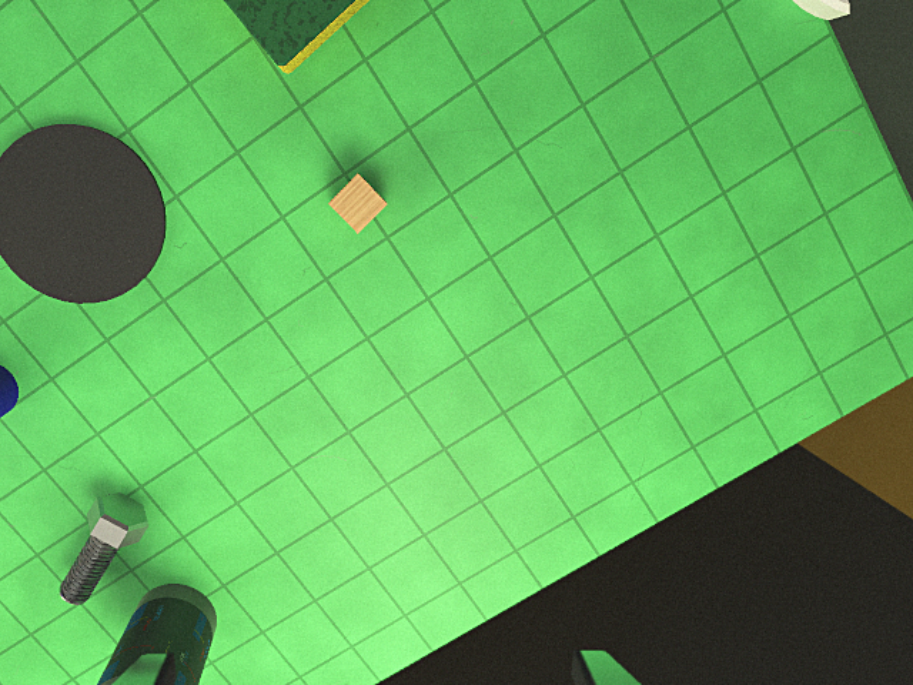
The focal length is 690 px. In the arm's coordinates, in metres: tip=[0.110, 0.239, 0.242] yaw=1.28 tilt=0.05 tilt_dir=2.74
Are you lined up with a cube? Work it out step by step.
Cube: at (357, 203)
Spot straight below the gripper: (368, 336)
Offset right in the image ≈ -0.005 m
Offset up in the image ≈ 0.079 m
Image right, in the arm's axes = (cos(yaw), sin(yaw)) = (cos(1.28), sin(1.28)) = (0.287, 0.958)
Image up, in the arm's axes = (-sin(yaw), cos(yaw)) = (-0.958, 0.287)
Move = offset right × image right + offset up × image up = -0.005 × (0.287, 0.958) + 0.079 × (-0.958, 0.287) = (-0.077, 0.018) m
Goal = tip + move = (0.110, 0.239) + (-0.077, 0.018) = (0.033, 0.257) m
Distance to move = √((-0.077)² + 0.018²) = 0.079 m
Lined up (within 0.02 m)? 0.079 ≥ 0.02, so no
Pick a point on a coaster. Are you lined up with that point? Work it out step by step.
Coaster: at (76, 213)
Spot straight below the gripper: (368, 336)
Offset right in the image ≈ -0.164 m
Offset up in the image ≈ 0.074 m
Image right, in the arm's axes = (cos(yaw), sin(yaw)) = (cos(1.28), sin(1.28)) = (0.287, 0.958)
Image up, in the arm's axes = (-sin(yaw), cos(yaw)) = (-0.958, 0.287)
Move = offset right × image right + offset up × image up = -0.164 × (0.287, 0.958) + 0.074 × (-0.958, 0.287) = (-0.118, -0.136) m
Goal = tip + move = (0.110, 0.239) + (-0.118, -0.136) = (-0.008, 0.103) m
Distance to move = √((-0.118)² + (-0.136)²) = 0.180 m
Lined up (within 0.02 m)? 0.180 ≥ 0.02, so no
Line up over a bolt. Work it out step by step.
Bolt: at (107, 534)
Spot straight below the gripper: (368, 336)
Offset right in the image ≈ -0.156 m
Offset up in the image ≈ -0.113 m
Image right, in the arm's axes = (cos(yaw), sin(yaw)) = (cos(1.28), sin(1.28)) = (0.287, 0.958)
Image up, in the arm's axes = (-sin(yaw), cos(yaw)) = (-0.958, 0.287)
Move = offset right × image right + offset up × image up = -0.156 × (0.287, 0.958) + (-0.113) × (-0.958, 0.287) = (0.063, -0.182) m
Goal = tip + move = (0.110, 0.239) + (0.063, -0.182) = (0.173, 0.057) m
Distance to move = √(0.063² + (-0.182)²) = 0.193 m
Already lined up (within 0.02 m)? 0.193 ≥ 0.02, so no
